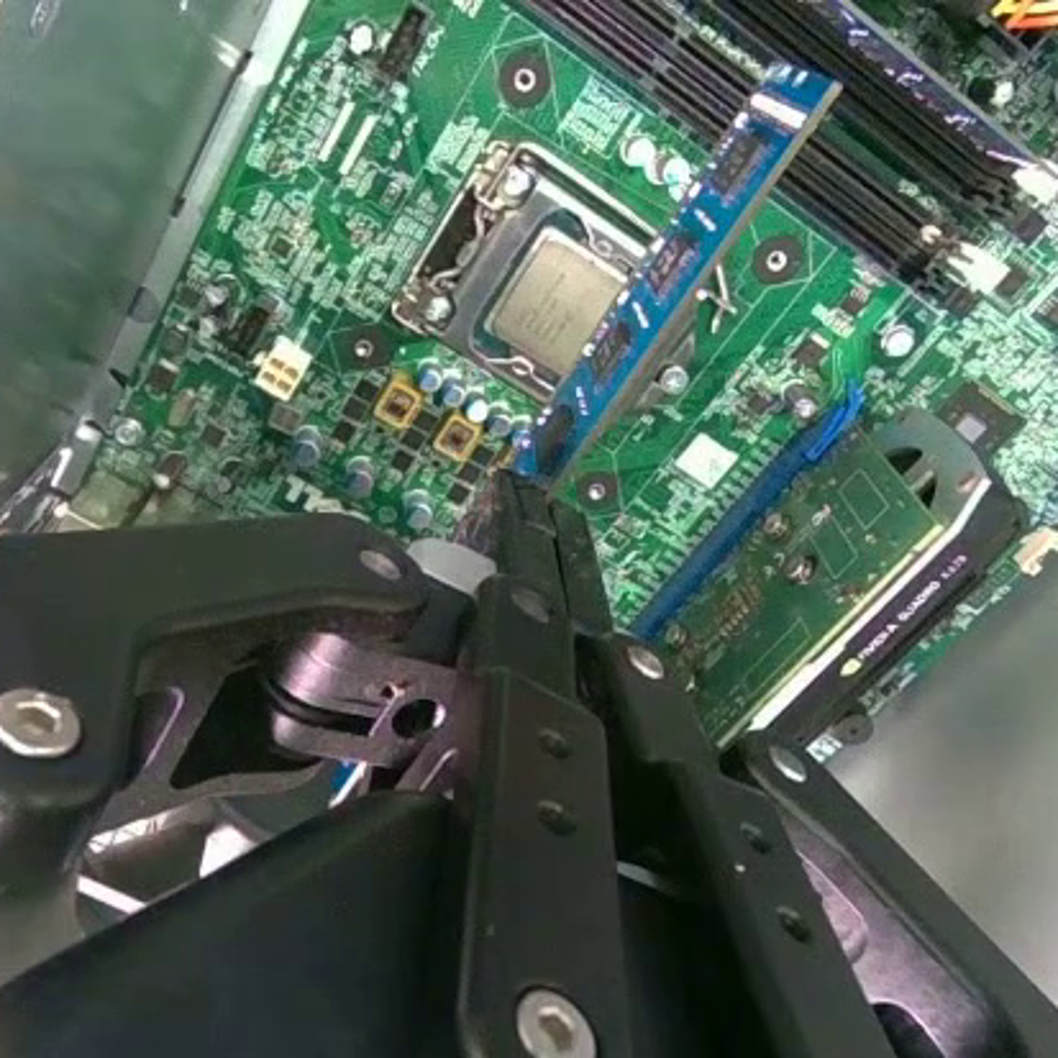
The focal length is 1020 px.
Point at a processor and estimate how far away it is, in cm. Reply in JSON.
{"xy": [554, 306], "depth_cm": 25.2}
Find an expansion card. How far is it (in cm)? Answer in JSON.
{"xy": [864, 549], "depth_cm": 22.5}
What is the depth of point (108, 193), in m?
0.190
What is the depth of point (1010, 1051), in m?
0.092
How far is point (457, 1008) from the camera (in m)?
0.065
